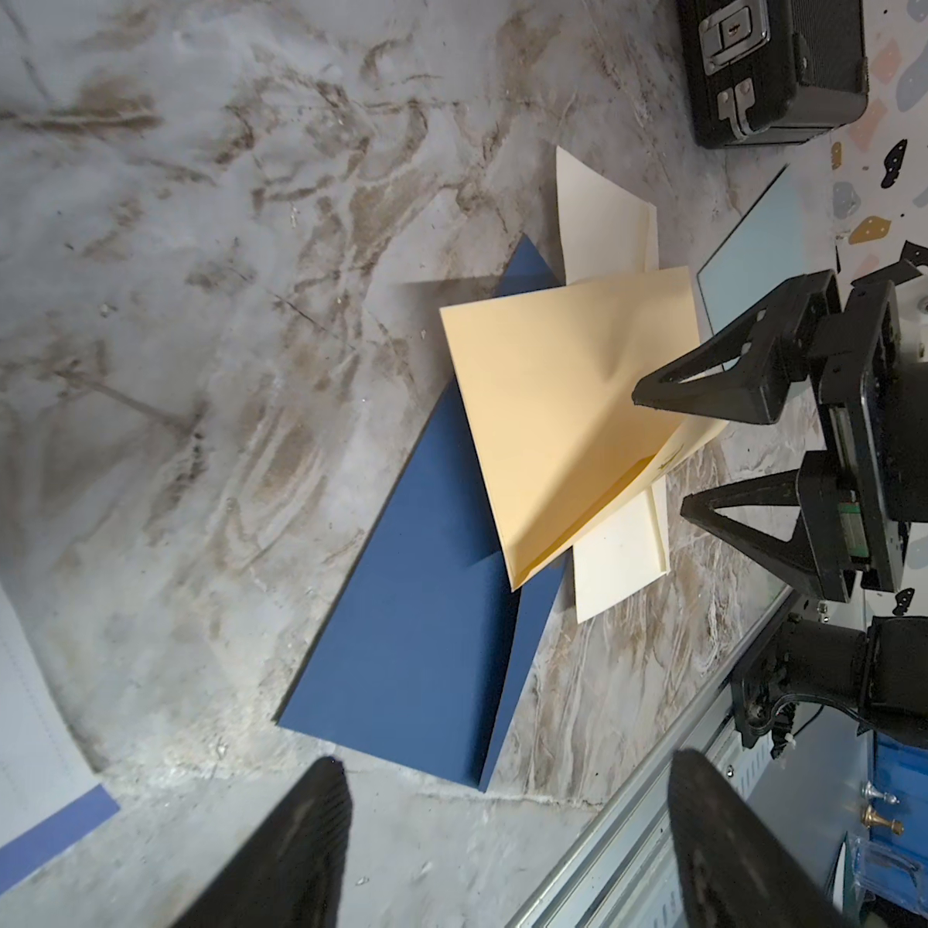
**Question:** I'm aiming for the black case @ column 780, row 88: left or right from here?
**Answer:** right

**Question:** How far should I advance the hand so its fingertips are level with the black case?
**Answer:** 0.319m

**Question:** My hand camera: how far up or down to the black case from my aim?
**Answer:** up 0.146m

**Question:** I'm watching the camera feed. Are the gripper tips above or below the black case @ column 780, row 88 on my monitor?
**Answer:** below

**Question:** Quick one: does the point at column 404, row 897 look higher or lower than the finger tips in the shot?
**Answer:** lower

